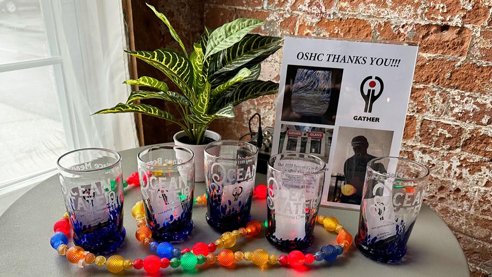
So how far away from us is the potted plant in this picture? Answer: 90.1 cm.
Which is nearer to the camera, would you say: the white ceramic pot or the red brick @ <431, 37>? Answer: The white ceramic pot.
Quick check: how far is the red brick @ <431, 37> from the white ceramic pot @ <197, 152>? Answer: 53.3 cm.
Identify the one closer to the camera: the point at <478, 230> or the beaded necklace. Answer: The beaded necklace.
